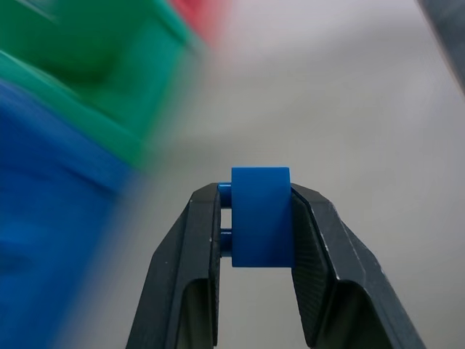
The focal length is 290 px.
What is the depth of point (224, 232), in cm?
8.7
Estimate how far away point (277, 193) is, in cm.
8.7
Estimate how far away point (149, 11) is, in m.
0.20
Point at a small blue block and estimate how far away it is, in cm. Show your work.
Position in the image: (260, 189)
Endpoints: (261, 167), (263, 266)
Size in the image = √((263 − 261)² + (266 − 167)²) = 99 px
Physical size ≈ 3.0 cm
Distance = focal length × physical size / size in the image = 290 × 3.0 / 99 = 8.8 cm
